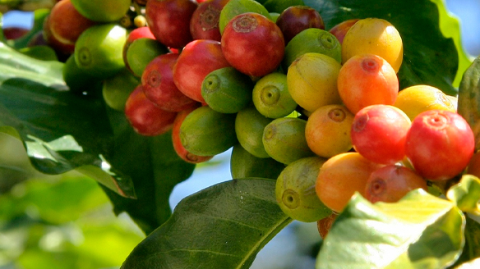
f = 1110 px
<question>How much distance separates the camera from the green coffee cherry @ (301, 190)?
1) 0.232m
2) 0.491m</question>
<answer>1</answer>
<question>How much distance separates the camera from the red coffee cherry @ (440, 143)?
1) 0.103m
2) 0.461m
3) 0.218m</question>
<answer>3</answer>
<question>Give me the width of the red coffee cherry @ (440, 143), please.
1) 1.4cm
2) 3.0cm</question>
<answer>1</answer>
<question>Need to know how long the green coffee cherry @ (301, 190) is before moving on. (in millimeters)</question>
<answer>13mm</answer>
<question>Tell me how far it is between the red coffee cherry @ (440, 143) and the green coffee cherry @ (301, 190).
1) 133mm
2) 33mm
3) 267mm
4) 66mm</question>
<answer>2</answer>
